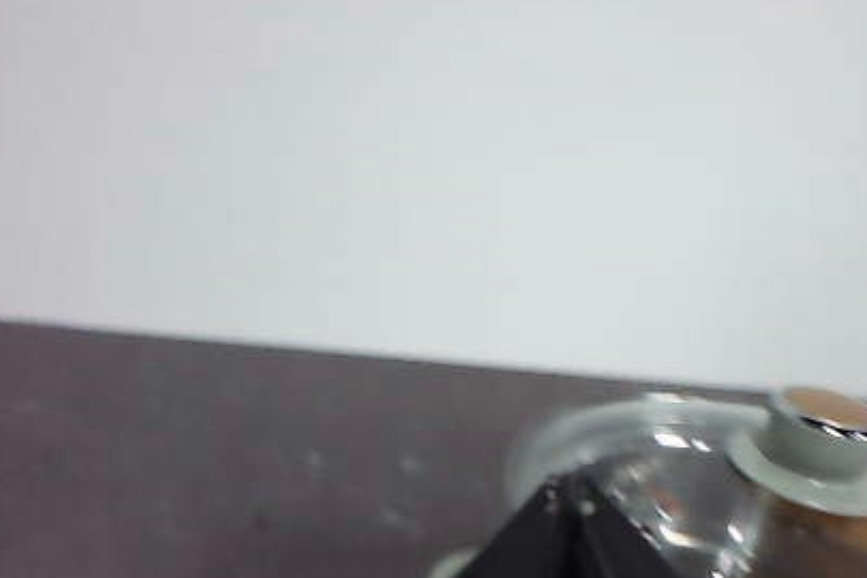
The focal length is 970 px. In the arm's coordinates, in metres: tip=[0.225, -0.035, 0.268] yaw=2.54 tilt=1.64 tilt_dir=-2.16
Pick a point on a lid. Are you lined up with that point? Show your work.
Lid: at (810, 514)
Going straight down, the gripper lands: below the image
Error right in the image ≈ 0.109 m
Error up in the image ≈ 0.205 m
Image right, in the arm's axes = (cos(yaw), sin(yaw)) = (cos(2.54), sin(2.54)) = (-0.824, 0.566)
Image up, in the arm's axes = (-sin(yaw), cos(yaw)) = (-0.566, -0.824)
Move = error right × image right + error up × image up = 0.109 × (-0.824, 0.566) + 0.205 × (-0.566, -0.824) = (-0.206, -0.107) m
New position = tip + move = (0.225, -0.035) + (-0.206, -0.107) = (0.019, -0.142) m
Distance to move = √((-0.206)² + (-0.107)²) = 0.232 m
Lined up (within 0.02 m)? 0.232 ≥ 0.02, so no
